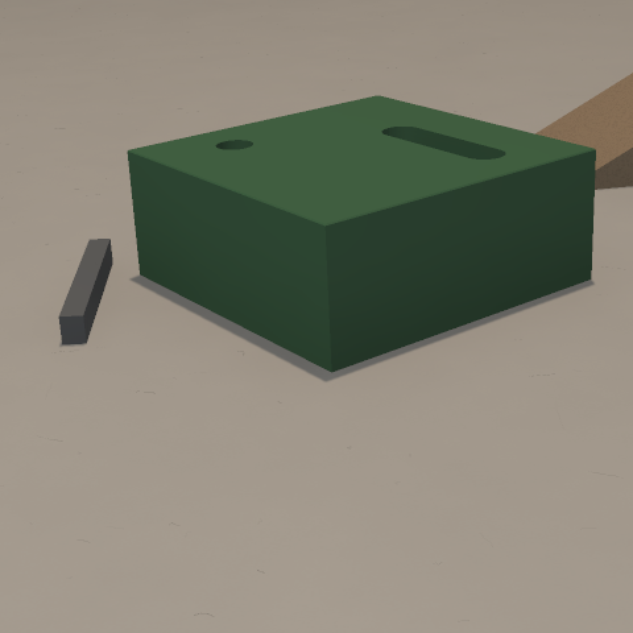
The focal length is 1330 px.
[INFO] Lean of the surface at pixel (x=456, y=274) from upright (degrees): 0
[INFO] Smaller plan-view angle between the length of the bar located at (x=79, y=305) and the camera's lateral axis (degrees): 88
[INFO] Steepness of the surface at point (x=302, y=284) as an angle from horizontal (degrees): 90
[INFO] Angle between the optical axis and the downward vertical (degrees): 68
